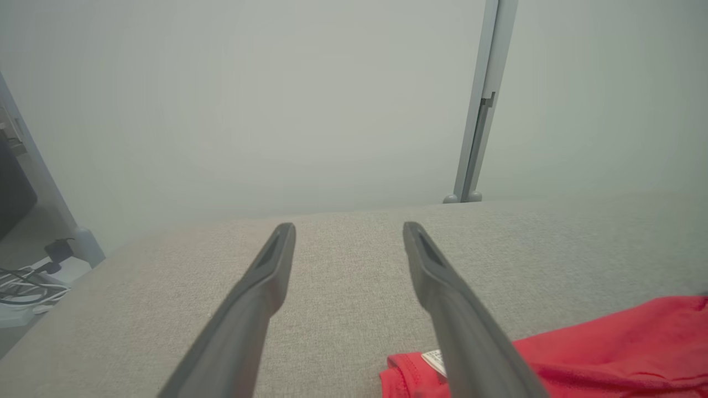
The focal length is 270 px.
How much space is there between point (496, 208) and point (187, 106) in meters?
0.630

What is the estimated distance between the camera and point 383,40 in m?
0.555

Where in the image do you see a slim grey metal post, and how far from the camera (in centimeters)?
(481, 110), 66.7 centimeters

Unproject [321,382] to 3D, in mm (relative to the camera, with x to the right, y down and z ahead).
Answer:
(-24, 125, 193)

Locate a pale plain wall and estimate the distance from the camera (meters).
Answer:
(248, 83), 0.555 meters

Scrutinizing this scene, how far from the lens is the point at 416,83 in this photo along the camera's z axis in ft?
1.984

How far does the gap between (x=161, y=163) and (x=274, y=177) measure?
250 mm

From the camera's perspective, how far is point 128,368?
0.677ft

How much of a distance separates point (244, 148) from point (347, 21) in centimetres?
34.6

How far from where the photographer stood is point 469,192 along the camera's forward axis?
0.769 meters

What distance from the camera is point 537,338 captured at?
20.2 centimetres

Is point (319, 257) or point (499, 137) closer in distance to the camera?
point (319, 257)

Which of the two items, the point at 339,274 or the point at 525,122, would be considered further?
the point at 525,122

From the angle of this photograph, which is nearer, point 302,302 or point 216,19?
point 302,302

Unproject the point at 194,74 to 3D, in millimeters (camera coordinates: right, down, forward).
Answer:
(-321, -276, 530)

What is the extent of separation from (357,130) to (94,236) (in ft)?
2.362

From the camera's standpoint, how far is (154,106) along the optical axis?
54.5cm

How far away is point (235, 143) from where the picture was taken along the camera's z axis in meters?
0.605

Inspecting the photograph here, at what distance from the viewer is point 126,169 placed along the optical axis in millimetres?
592
